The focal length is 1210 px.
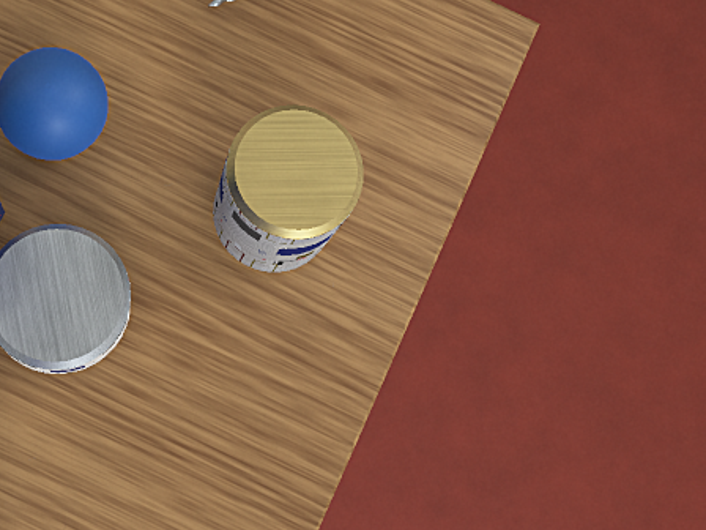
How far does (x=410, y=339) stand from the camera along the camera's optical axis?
1.689 m

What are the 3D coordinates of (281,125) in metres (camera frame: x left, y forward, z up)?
(0.038, 0.644, 0.075)

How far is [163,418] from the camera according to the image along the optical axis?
71.4cm

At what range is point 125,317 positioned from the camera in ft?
2.258

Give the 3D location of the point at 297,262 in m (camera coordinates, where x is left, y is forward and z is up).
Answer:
(0.033, 0.716, 0.001)

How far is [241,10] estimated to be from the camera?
2.521ft

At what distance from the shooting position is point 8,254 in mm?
679

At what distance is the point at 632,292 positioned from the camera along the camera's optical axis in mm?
1760

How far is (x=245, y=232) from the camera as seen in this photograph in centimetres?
66.4

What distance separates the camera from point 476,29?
2.607 feet

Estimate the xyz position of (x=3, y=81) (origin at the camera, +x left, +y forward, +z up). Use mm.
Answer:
(201, 679, 106)

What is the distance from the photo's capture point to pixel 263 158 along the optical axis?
0.639 m
